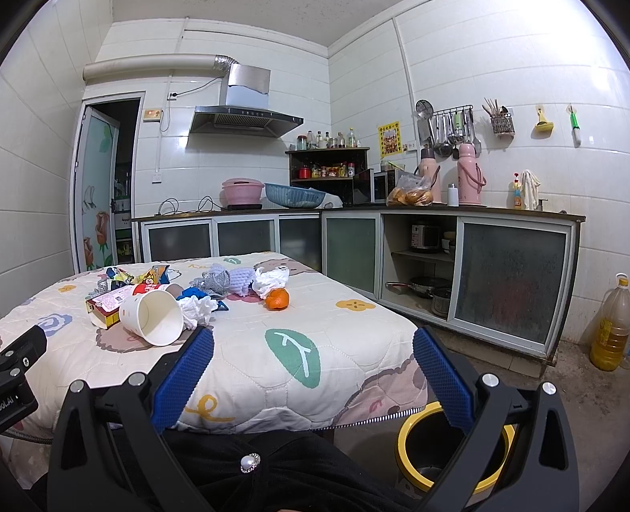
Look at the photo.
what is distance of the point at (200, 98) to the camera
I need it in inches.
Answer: 70.6 inches
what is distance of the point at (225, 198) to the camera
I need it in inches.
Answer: 81.5 inches
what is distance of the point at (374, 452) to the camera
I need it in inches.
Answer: 22.3 inches
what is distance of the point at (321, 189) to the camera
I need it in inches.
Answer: 101.1 inches
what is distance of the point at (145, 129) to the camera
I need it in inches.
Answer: 62.3 inches
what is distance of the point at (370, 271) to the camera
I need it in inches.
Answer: 63.0 inches
